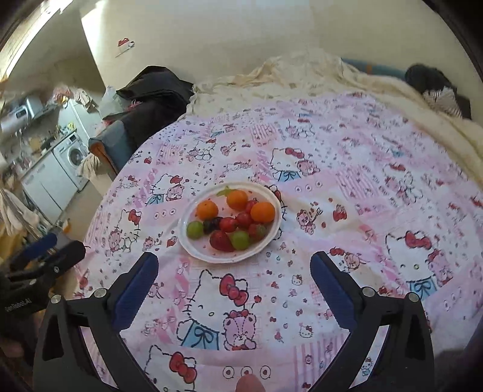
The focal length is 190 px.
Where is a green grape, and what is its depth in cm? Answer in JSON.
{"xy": [240, 240], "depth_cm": 30.3}
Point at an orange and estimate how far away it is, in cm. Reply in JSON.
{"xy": [262, 213], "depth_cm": 31.8}
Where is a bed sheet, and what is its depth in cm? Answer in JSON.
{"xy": [366, 189], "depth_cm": 29.7}
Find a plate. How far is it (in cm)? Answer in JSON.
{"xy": [200, 248], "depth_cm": 32.9}
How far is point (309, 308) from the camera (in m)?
0.199
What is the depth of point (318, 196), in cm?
32.8
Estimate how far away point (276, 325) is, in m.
0.193
